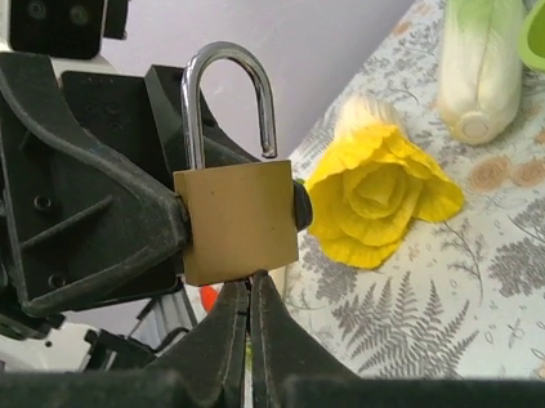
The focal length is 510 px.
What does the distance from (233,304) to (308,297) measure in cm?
43.0

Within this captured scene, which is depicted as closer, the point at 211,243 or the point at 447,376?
the point at 211,243

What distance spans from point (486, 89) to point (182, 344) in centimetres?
41.0

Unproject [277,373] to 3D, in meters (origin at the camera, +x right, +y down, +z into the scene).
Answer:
(0.001, 0.026, 0.076)

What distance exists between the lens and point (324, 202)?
0.483 m

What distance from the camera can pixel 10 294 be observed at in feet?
0.952

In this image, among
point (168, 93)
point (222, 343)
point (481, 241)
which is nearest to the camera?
point (222, 343)

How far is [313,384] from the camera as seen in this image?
0.034 meters

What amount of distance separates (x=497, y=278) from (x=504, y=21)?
0.245m

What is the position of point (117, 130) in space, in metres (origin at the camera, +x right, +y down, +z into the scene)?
(-0.067, -0.032, 0.217)

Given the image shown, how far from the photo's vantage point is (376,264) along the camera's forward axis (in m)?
0.478

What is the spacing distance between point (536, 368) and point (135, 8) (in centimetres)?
65.4

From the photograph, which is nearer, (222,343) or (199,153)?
(222,343)

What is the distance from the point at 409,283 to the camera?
17.28 inches

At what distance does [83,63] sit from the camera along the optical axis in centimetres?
23.7

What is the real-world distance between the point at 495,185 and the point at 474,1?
0.187 meters

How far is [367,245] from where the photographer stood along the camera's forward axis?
490 mm

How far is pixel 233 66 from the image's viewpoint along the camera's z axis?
30.53 inches

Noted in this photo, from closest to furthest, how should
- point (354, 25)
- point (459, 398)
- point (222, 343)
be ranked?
point (459, 398)
point (222, 343)
point (354, 25)

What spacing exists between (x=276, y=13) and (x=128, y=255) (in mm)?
699

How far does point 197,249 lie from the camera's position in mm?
130

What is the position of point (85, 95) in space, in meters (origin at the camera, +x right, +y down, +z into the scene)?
(-0.080, -0.046, 0.214)
